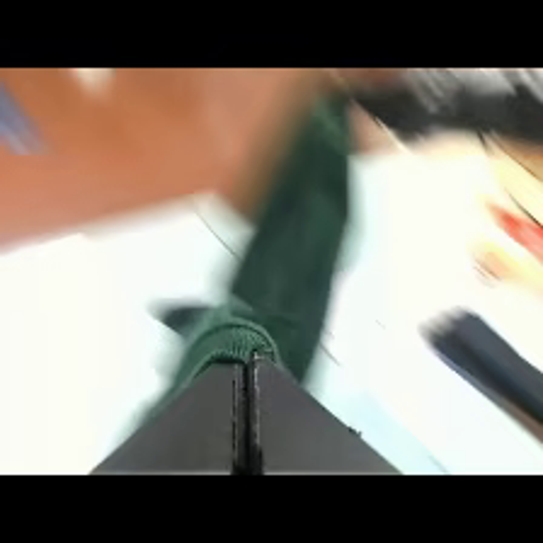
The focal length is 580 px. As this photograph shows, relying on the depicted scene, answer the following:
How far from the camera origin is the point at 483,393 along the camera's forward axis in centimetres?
115.1

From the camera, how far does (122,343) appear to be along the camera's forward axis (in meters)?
0.83

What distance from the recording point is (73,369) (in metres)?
0.77

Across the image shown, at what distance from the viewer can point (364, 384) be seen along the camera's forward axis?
1.01m

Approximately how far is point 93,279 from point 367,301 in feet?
1.85

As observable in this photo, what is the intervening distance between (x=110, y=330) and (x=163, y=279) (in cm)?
15.1

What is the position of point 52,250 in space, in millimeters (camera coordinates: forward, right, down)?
(890, -307, -46)

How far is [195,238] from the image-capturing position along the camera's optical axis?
1.07 metres

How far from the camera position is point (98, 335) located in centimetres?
82.0

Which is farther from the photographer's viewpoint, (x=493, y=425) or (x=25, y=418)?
(x=493, y=425)

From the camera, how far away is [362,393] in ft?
3.25

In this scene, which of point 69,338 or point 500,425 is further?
point 500,425

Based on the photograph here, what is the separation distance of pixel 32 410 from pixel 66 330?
5.21 inches

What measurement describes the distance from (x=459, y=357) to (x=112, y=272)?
730mm

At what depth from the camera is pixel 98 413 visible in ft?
2.43

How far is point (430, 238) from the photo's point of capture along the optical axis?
130.0 cm

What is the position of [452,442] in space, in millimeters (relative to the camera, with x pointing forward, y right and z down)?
(1010, 346, 281)

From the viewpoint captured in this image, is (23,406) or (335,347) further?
(335,347)

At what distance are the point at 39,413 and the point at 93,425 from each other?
66 mm

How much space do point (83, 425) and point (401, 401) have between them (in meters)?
0.56

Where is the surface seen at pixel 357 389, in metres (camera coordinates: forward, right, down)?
(0.996, 0.179, 0.185)
